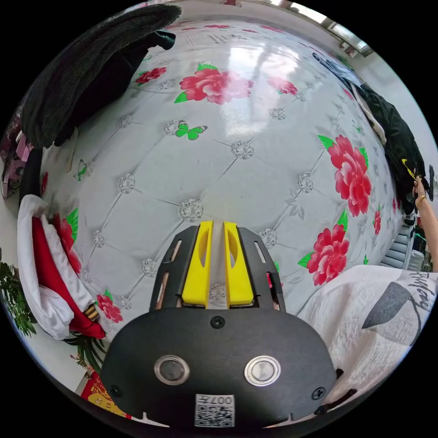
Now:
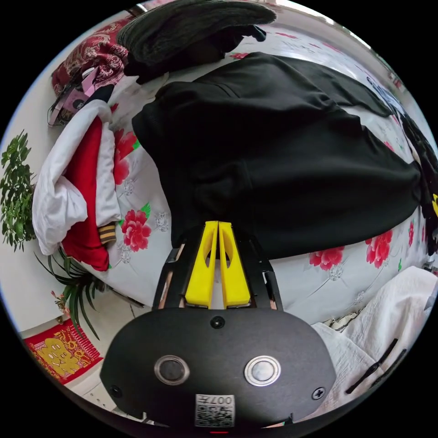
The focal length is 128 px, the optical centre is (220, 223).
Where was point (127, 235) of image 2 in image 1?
[105, 312]
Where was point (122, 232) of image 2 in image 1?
[101, 310]
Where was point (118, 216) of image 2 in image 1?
[92, 300]
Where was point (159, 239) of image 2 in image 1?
[127, 314]
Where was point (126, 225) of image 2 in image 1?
[100, 305]
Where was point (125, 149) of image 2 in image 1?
[68, 239]
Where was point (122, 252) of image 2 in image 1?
[109, 323]
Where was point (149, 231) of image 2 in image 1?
[118, 309]
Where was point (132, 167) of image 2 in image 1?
[81, 259]
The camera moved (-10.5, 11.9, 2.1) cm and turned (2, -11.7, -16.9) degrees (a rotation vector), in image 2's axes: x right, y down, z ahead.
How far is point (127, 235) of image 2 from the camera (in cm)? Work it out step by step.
In image 1: (105, 312)
Lens distortion: too large to triangulate
Depth by eye ≈ 22.6 cm
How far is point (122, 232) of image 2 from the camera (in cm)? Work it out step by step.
In image 1: (101, 310)
Lens distortion: too large to triangulate
Depth by eye ≈ 22.9 cm
